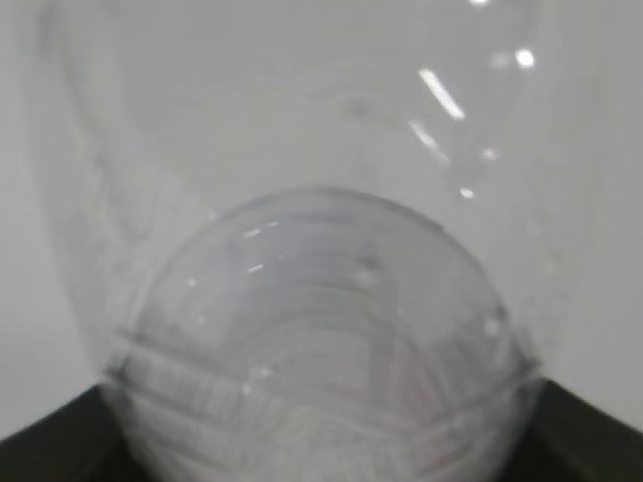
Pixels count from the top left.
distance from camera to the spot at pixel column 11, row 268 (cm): 33.7
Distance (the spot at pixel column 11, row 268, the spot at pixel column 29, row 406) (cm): 9.2
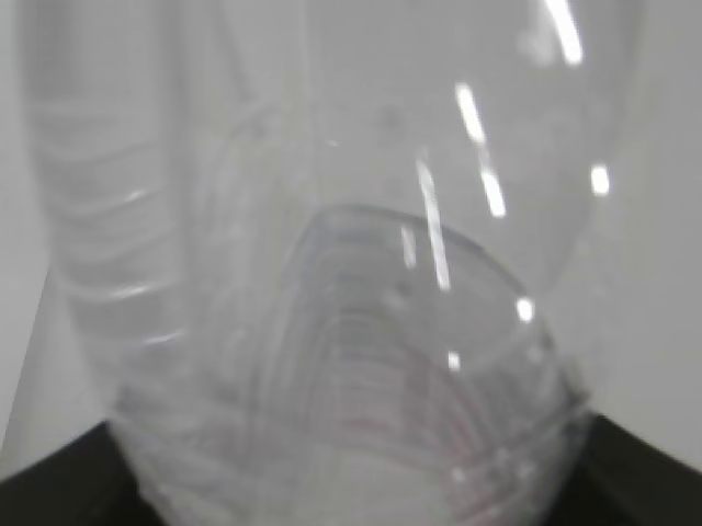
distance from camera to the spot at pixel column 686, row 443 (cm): 31.7
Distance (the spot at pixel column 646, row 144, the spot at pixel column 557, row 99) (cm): 6.6
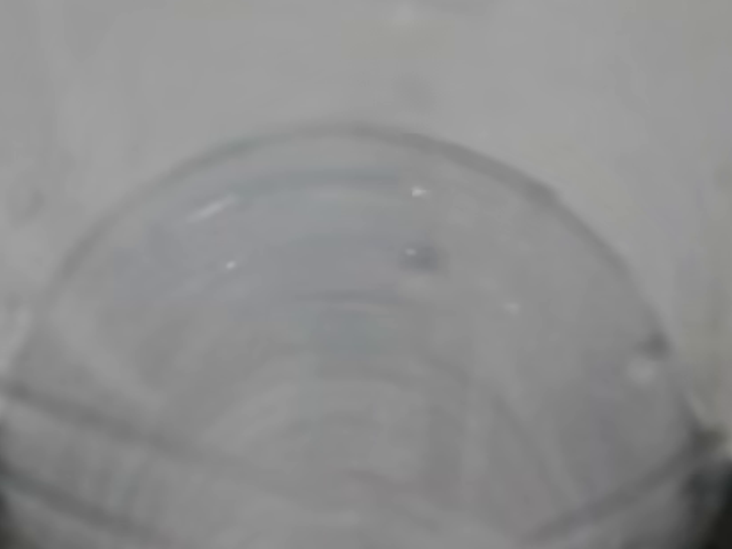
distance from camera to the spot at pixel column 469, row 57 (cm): 30.8
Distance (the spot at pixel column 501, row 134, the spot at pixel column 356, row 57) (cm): 6.2
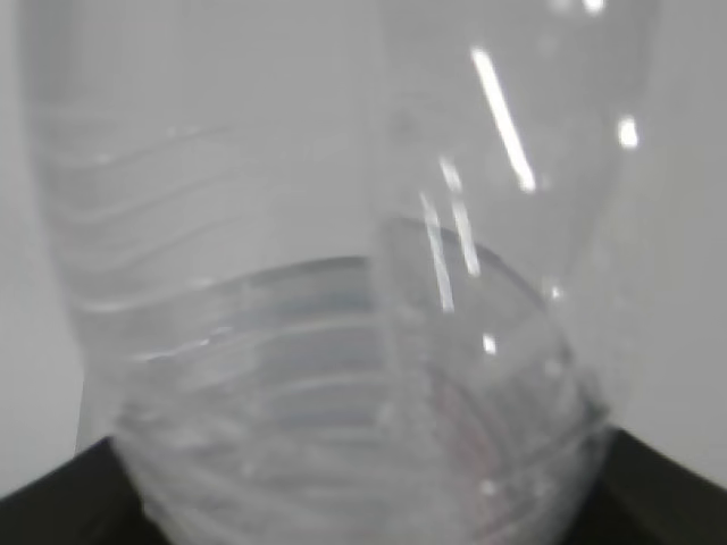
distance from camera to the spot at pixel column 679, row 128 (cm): 33.2
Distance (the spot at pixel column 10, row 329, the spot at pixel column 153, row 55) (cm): 19.8
